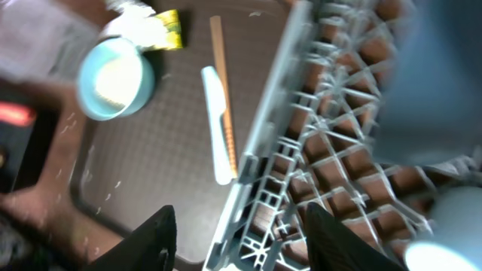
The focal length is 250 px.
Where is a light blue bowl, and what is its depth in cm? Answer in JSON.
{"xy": [114, 48], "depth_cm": 37.7}
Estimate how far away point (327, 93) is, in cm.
30.9
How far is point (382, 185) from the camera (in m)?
0.287
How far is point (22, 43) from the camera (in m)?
0.407
